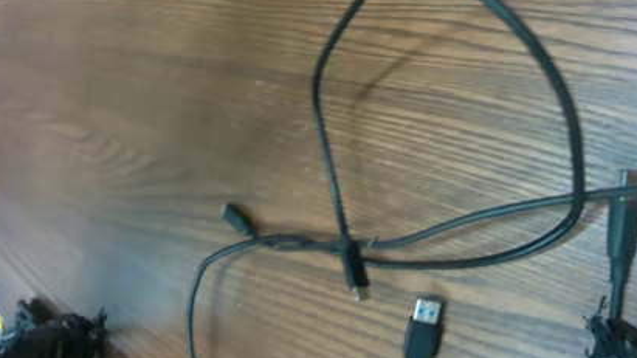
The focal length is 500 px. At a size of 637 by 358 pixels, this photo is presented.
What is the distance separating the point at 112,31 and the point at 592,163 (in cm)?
46.9

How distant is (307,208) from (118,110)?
26.5 cm

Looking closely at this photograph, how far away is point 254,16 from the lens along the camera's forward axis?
1.241 feet

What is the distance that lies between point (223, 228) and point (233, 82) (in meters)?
0.112

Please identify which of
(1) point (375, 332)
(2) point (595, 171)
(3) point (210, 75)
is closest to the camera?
(2) point (595, 171)

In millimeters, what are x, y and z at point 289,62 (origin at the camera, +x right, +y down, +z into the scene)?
(-20, -82, 353)

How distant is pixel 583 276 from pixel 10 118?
0.709m

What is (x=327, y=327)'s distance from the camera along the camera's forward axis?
1.053ft

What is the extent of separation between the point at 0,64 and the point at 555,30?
0.743 meters

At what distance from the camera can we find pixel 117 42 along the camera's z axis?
0.511 metres

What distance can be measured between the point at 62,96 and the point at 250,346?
38.9 cm

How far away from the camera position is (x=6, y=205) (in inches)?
26.49

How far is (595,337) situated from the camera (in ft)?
0.721

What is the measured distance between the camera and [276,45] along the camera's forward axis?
36.2cm

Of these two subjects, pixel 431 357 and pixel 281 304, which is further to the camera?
pixel 281 304

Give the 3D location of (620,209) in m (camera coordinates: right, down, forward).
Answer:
(0.127, 0.013, 0.202)

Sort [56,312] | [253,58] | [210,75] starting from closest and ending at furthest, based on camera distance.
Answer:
[253,58] → [210,75] → [56,312]

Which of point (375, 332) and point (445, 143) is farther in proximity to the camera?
point (375, 332)

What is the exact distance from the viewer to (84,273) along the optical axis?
0.529m

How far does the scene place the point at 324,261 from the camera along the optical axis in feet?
1.065

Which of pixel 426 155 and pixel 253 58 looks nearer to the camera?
pixel 426 155

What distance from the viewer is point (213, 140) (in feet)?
1.325

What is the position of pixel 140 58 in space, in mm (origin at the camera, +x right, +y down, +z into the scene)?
(-167, -114, 481)
